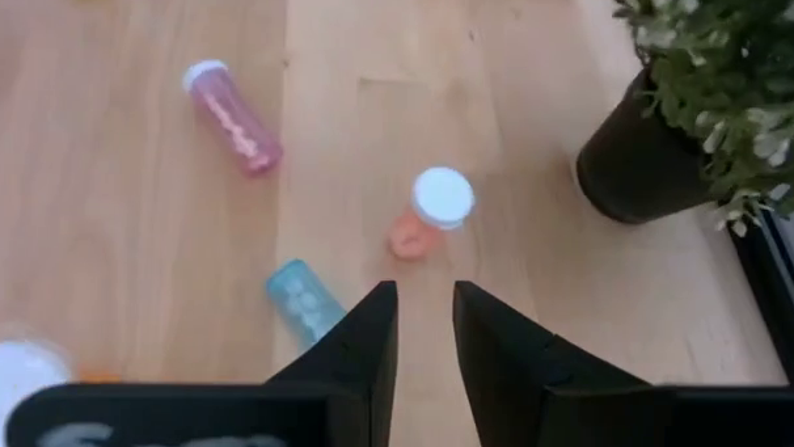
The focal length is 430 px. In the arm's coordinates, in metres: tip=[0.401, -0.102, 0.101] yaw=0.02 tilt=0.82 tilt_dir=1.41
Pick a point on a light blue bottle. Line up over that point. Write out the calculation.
Light blue bottle: pixel (312, 312)
Where the gripper would land: (361, 357)
Offset right in the picture ≈ -0.026 m
Offset up in the picture ≈ 0.017 m
Picture right, in the arm's axes = (cos(yaw), sin(yaw)) = (cos(0.02), sin(0.02)) = (1.000, 0.020)
Picture up, in the arm's axes = (-sin(yaw), cos(yaw)) = (-0.020, 1.000)
Move = offset right × picture right + offset up × picture up = -0.026 × (1.000, 0.020) + 0.017 × (-0.020, 1.000) = (-0.026, 0.016) m
Goal = tip + move = (0.401, -0.102) + (-0.026, 0.016) = (0.375, -0.086) m
Distance to move = √((-0.026)² + 0.016²) = 0.031 m
Lined up to begin with (within 0.02 m)? 0.031 ≥ 0.02, so no
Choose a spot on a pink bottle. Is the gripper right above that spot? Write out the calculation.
Pink bottle: pixel (207, 81)
Where the gripper would land: (361, 357)
Offset right in the picture ≈ -0.090 m
Offset up in the picture ≈ 0.134 m
Picture right, in the arm's axes = (cos(yaw), sin(yaw)) = (cos(0.02), sin(0.02)) = (1.000, 0.020)
Picture up, in the arm's axes = (-sin(yaw), cos(yaw)) = (-0.020, 1.000)
Move = offset right × picture right + offset up × picture up = -0.090 × (1.000, 0.020) + 0.134 × (-0.020, 1.000) = (-0.093, 0.132) m
Goal = tip + move = (0.401, -0.102) + (-0.093, 0.132) = (0.308, 0.030) m
Distance to move = √((-0.093)² + 0.132²) = 0.161 m
Lined up (within 0.02 m)? 0.161 ≥ 0.02, so no
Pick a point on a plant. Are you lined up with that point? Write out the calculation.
Plant: pixel (714, 32)
Where the gripper would land: (361, 357)
Offset right in the picture ≈ 0.099 m
Offset up in the picture ≈ 0.092 m
Picture right, in the arm's axes = (cos(yaw), sin(yaw)) = (cos(0.02), sin(0.02)) = (1.000, 0.020)
Picture up, in the arm's axes = (-sin(yaw), cos(yaw)) = (-0.020, 1.000)
Move = offset right × picture right + offset up × picture up = 0.099 × (1.000, 0.020) + 0.092 × (-0.020, 1.000) = (0.097, 0.094) m
Goal = tip + move = (0.401, -0.102) + (0.097, 0.094) = (0.498, -0.008) m
Distance to move = √(0.097² + 0.094²) = 0.135 m
Lined up (within 0.02 m)? 0.135 ≥ 0.02, so no
